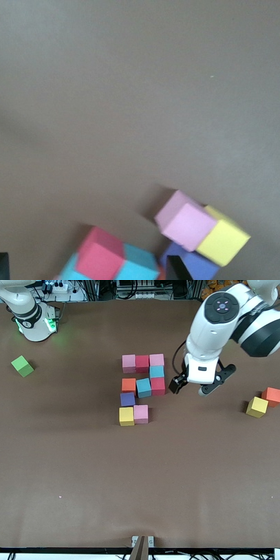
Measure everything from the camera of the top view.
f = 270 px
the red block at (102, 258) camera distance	42.1 cm
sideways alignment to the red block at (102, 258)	0.7 cm to the right
